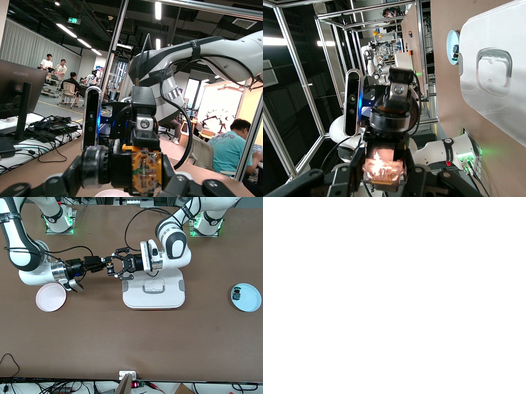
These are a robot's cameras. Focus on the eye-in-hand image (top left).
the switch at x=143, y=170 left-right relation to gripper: right
